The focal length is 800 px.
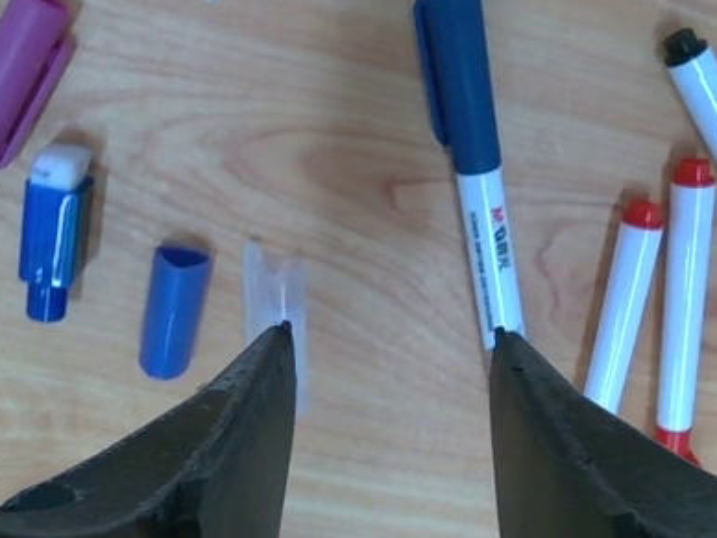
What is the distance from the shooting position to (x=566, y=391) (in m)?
0.111

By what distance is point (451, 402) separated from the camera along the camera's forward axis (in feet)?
0.684

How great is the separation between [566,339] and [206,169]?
99 millimetres

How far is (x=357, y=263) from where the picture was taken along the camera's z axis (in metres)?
0.193

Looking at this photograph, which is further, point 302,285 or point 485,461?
point 485,461

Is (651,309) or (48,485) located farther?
(651,309)

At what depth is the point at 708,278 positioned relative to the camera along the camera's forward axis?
0.647 ft

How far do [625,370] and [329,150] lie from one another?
0.302ft

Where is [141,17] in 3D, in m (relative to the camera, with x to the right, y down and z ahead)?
(-0.046, -0.053, 0.170)

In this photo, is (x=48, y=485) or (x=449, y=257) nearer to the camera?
(x=48, y=485)

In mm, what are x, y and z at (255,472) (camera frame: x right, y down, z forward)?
(-13, 26, 102)

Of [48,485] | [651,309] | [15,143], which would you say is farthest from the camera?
[651,309]

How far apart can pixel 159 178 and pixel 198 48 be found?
1.21 inches

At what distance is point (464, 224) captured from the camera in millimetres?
184

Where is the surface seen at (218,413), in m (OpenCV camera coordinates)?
(-0.017, 0.018, 0.103)

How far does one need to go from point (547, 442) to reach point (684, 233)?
0.364 feet

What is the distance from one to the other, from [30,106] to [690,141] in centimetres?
14.8

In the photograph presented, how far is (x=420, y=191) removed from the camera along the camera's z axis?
18.6 centimetres

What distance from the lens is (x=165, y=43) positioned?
0.564 ft

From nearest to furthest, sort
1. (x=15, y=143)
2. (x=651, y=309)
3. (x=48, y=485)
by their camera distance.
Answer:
(x=48, y=485), (x=15, y=143), (x=651, y=309)

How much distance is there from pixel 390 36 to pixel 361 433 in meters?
0.102

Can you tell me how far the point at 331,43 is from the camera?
17.3 centimetres

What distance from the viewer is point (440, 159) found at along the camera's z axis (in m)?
0.184
